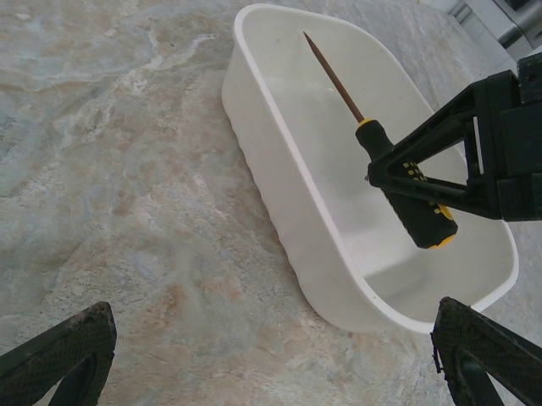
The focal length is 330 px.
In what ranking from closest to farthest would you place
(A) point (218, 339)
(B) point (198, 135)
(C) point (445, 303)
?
1. (C) point (445, 303)
2. (A) point (218, 339)
3. (B) point (198, 135)

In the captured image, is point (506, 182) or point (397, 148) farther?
point (397, 148)

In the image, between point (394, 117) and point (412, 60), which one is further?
point (412, 60)

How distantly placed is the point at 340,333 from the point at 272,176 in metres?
0.110

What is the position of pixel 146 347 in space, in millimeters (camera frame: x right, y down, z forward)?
(-61, 70, 163)

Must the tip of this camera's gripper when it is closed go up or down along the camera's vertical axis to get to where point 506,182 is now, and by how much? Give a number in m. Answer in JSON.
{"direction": "up", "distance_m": 0.042}

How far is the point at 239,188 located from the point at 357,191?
10.8 cm

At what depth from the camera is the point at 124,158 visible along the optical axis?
207 millimetres

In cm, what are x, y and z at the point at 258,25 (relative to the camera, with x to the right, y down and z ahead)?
(-0.8, -13.3, 24.5)

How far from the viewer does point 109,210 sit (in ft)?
0.614

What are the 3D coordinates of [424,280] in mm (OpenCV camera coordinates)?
(122, 60, 260)

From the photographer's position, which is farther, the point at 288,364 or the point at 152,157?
the point at 152,157

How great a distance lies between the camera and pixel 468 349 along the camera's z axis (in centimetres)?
7.9

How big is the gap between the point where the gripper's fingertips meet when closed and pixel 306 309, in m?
0.123

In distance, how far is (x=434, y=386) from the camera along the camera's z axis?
22.5 cm

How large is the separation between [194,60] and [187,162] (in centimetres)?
10.7

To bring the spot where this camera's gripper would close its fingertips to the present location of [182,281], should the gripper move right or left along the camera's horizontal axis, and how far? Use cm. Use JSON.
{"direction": "left", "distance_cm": 5.0}

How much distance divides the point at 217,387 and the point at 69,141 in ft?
0.534

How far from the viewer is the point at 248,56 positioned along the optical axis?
0.660ft

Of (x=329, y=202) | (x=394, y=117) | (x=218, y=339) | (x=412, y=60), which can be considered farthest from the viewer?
(x=412, y=60)

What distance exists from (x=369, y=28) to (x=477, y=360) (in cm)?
49.7

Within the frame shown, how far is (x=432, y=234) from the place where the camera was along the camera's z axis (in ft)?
0.631

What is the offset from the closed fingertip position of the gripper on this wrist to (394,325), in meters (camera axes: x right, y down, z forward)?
(0.059, 0.025, 0.064)

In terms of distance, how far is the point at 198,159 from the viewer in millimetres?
231

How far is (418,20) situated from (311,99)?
41.3cm

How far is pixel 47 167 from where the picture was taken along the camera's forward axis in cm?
18.3

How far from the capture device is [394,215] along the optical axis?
287 millimetres
